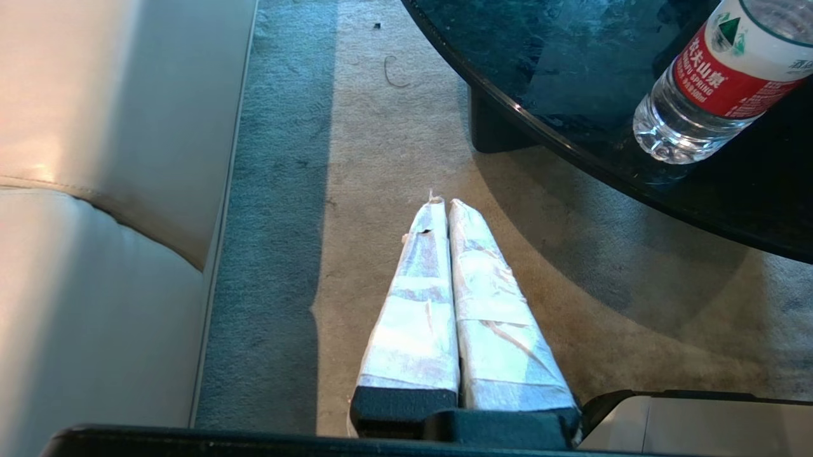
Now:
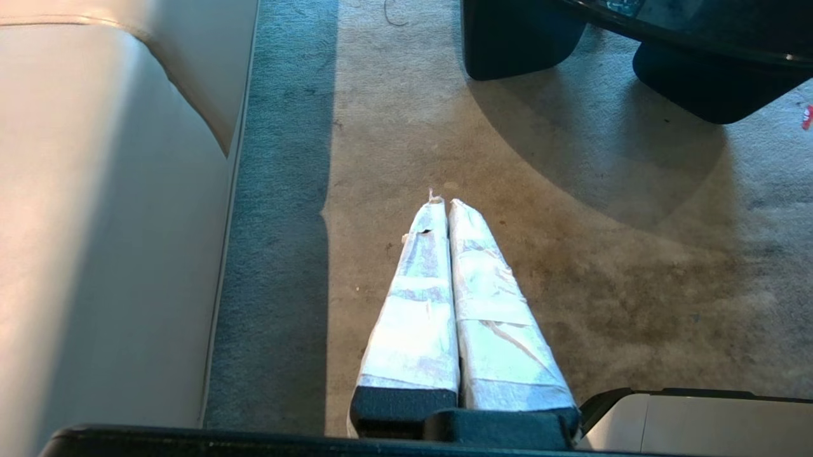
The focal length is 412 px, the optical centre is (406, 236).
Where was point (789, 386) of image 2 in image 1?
out of view
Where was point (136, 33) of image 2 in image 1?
[77, 192]
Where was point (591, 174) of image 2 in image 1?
[608, 267]
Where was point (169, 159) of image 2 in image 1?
[122, 329]
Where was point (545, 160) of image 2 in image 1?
[558, 249]
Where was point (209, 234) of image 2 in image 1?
[176, 381]
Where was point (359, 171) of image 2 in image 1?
[354, 260]
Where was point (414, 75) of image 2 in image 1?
[415, 146]
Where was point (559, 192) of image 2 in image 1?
[572, 287]
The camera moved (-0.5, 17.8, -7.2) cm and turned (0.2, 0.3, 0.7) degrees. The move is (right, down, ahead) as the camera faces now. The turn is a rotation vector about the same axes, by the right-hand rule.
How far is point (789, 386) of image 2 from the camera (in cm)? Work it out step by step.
Same point in image 1: out of view, so can't triangulate
Depth by eye ≈ 67.4 cm
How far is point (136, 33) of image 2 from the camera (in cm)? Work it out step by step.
Same point in image 1: (77, 192)
Lens distortion: small
Without the rotation = (77, 192) rotated by (-0.2, -0.3, -0.7) degrees = (73, 197)
Parallax in y = 197 - 33 = 164 px
Pixels from centre = 197 - 236 = -39 px
Depth = (focal length * move down - pixels from centre * move ahead) / parallax = (412 * 17.8 - (-39) * (-7.2)) / 164 = (7333.6 - 280.8) / 164 = 7052.8 / 164 = 43.0 cm
